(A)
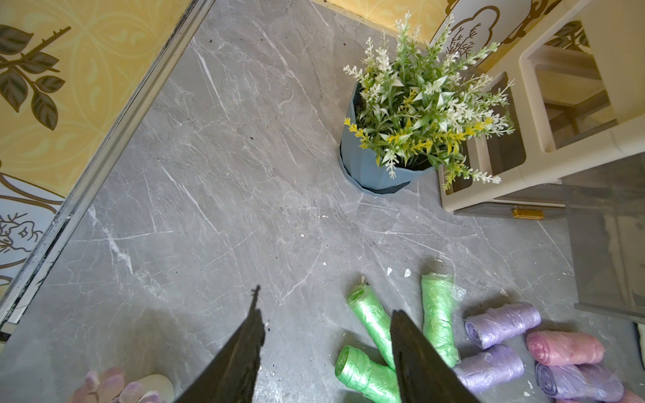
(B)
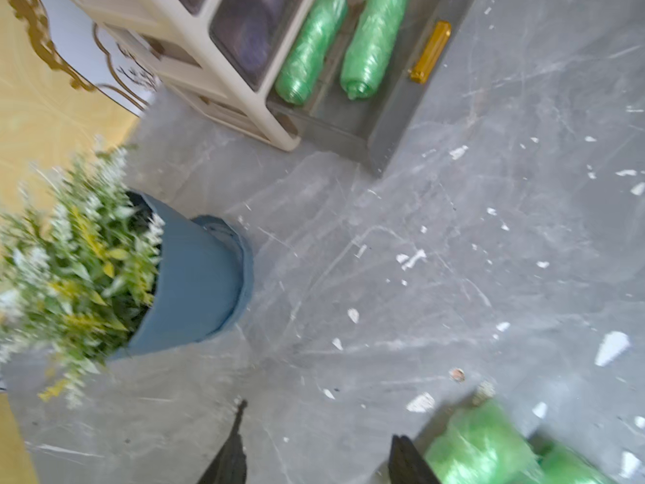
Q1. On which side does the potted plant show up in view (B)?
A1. left

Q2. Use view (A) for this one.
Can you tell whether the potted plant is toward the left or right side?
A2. right

